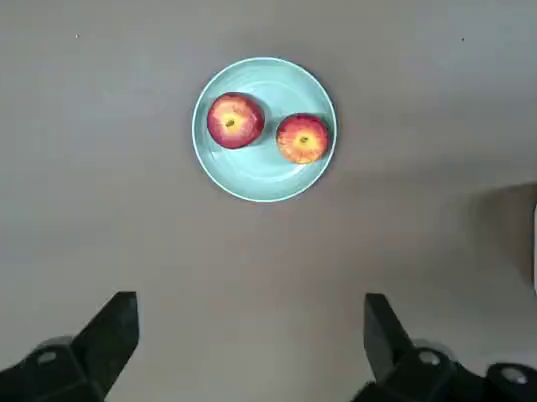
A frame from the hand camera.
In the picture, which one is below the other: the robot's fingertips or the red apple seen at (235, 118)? the robot's fingertips
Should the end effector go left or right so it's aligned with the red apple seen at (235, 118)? left
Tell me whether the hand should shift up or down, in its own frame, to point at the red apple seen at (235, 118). up
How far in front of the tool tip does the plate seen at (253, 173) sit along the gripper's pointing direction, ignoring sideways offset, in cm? around 41.0 cm
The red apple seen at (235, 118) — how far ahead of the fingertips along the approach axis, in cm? around 34.5 cm
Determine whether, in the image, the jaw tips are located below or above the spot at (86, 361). above
